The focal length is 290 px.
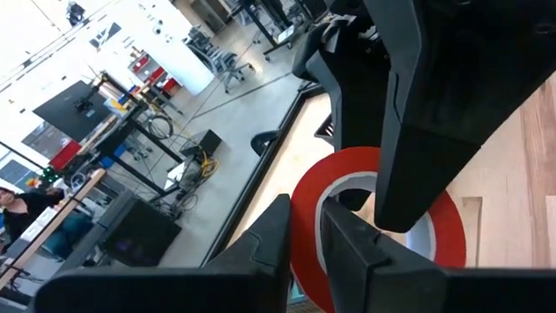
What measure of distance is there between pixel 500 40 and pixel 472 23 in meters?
0.01

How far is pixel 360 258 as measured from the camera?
6.3 centimetres

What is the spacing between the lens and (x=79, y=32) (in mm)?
4162

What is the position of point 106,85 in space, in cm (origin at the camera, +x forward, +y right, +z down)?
(318.9, -192.5, -79.0)

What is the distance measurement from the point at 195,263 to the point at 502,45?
2.30 m

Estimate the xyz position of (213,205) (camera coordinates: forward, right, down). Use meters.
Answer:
(2.519, -0.568, 0.436)

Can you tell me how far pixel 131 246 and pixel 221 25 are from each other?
14.152ft

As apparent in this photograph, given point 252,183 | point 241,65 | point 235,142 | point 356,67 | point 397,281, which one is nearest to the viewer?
point 397,281

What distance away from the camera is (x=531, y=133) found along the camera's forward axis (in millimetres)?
276

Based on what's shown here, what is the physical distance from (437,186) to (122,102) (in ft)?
12.39

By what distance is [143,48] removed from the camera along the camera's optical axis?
4640 millimetres

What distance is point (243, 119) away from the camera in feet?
11.41

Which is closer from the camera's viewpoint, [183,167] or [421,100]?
[421,100]

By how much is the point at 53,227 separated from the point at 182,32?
382.1 centimetres

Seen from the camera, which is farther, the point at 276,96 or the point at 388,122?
the point at 276,96

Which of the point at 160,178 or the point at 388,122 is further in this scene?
the point at 160,178

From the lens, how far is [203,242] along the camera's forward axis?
2240 mm

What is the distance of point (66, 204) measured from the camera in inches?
92.61

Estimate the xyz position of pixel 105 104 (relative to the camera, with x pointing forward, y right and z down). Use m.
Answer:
(3.184, -1.933, -0.582)

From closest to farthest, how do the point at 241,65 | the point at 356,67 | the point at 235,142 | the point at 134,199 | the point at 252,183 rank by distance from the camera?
1. the point at 356,67
2. the point at 252,183
3. the point at 134,199
4. the point at 235,142
5. the point at 241,65

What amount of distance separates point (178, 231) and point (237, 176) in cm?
74.2

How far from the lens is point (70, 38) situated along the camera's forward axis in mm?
4075

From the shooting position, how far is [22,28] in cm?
376.7
